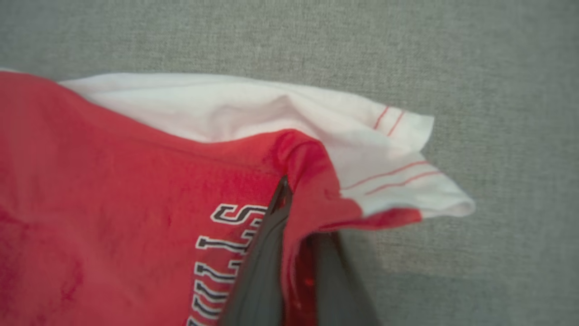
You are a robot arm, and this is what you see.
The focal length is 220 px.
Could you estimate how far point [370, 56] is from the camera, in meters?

Somewhere near 0.11 meters.

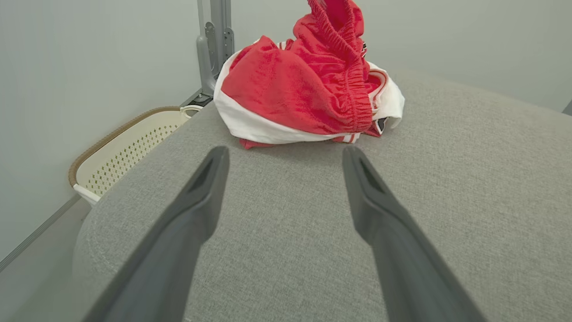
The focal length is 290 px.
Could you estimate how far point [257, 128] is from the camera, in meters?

Somewhere near 0.28 meters.

